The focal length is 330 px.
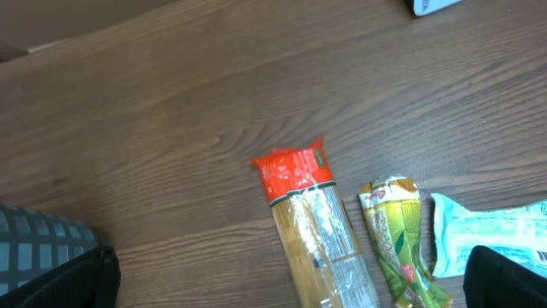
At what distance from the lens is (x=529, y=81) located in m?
0.37

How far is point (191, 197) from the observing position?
17.62 inches

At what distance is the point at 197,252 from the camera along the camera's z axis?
425mm

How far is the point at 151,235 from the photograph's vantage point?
449 millimetres

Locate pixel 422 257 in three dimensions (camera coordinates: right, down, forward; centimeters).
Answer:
(16.3, 11.3, 35.4)

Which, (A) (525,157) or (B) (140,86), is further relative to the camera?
(B) (140,86)

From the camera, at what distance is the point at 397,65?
41.9 centimetres

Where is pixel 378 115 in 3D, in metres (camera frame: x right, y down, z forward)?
(0.132, -0.049, 0.409)

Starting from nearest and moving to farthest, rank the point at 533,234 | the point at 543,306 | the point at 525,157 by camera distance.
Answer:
the point at 543,306
the point at 533,234
the point at 525,157

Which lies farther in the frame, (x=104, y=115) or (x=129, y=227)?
(x=104, y=115)

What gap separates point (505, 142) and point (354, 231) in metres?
0.20

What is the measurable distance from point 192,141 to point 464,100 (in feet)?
1.17

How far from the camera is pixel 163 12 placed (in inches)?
21.76

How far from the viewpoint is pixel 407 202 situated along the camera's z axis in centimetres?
32.2

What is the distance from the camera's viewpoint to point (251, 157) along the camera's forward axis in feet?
1.44

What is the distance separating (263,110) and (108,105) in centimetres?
26.0

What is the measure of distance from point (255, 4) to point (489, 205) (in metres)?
0.42

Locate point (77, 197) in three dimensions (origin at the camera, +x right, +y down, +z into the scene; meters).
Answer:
(-0.289, 0.064, 0.497)

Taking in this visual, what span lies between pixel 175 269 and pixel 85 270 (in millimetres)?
372

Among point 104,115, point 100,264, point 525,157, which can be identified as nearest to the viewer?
point 100,264

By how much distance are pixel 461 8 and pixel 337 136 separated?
0.777 feet

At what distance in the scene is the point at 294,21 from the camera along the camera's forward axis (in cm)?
47.9
